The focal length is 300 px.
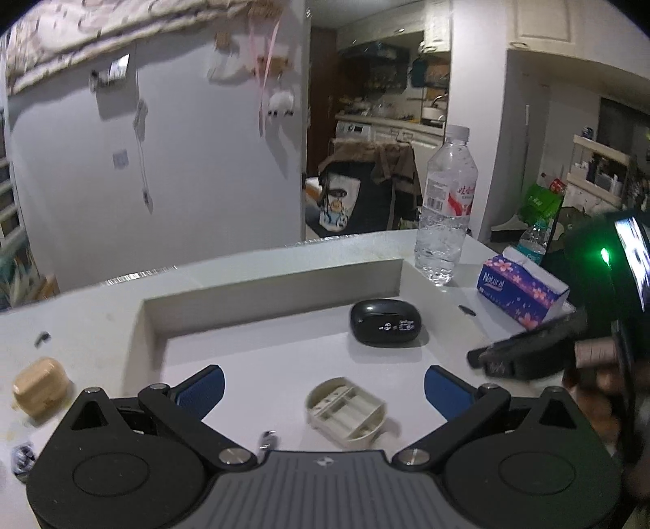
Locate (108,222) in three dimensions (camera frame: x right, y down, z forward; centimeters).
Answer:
(-75.3, -25.9, 83.9)

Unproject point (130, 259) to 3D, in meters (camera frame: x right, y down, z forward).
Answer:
(-0.708, -0.139, 0.942)

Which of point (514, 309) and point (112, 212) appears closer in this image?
point (514, 309)

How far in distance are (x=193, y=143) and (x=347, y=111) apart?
2266 millimetres

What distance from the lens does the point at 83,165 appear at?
0.694 m

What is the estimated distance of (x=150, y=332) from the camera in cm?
28.1

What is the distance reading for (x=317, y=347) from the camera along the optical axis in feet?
0.978

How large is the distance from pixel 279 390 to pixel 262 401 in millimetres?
19

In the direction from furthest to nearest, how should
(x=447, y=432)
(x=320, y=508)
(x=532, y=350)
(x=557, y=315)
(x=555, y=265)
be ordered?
(x=555, y=265) → (x=557, y=315) → (x=532, y=350) → (x=447, y=432) → (x=320, y=508)

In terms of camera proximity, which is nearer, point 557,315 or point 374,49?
point 557,315

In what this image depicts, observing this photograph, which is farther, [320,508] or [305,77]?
[305,77]

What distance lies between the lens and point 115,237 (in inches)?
34.59

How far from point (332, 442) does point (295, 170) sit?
3.308 feet

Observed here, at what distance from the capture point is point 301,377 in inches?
10.45

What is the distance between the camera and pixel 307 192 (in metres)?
1.239

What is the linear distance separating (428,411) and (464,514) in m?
0.216

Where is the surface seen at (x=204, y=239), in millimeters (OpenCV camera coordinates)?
(-436, -210, 1031)

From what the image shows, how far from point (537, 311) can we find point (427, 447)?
0.337 m

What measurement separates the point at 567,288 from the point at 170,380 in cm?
48.4

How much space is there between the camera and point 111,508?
34mm

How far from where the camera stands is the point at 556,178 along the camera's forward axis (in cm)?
128.3

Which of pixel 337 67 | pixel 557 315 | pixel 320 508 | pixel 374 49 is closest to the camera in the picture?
pixel 320 508

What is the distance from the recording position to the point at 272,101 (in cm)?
83.0
